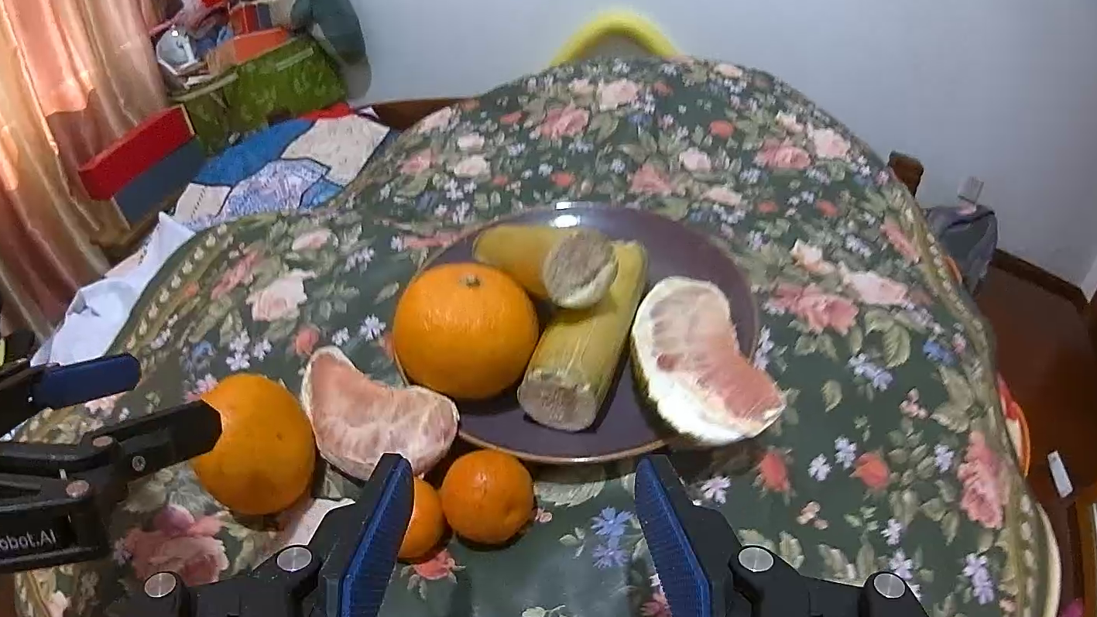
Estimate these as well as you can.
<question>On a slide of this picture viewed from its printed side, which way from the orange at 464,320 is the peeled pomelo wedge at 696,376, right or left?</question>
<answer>right</answer>
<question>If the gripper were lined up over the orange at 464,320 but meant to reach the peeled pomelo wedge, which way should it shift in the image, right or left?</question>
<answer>right</answer>
